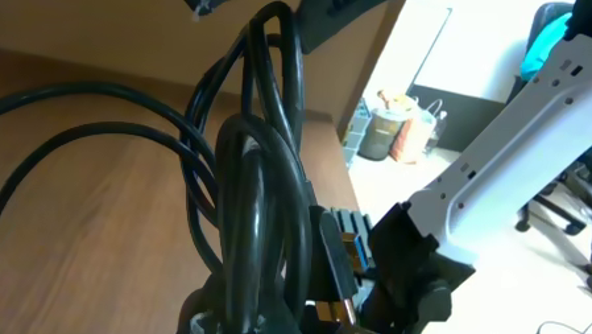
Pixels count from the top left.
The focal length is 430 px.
Of the spot at pixel (147,114) and the spot at pixel (551,202), the one sitting further away is the spot at pixel (551,202).
Of the spot at pixel (541,254) and the spot at pixel (438,111), the one sitting further away is the spot at pixel (438,111).
Of the spot at pixel (172,236) and the spot at pixel (317,106), the one sitting further away is the spot at pixel (317,106).
The camera is separated from the spot at pixel (7,136) by 0.601m.
The estimated distance from the spot at pixel (7,136) to the spot at pixel (551,202) is 2.795m.
As the crow flies, the spot at pixel (172,236) to the spot at pixel (541,254) is 2.254m.
The spot at pixel (438,111) and the spot at pixel (317,106) are 2.005m apart.
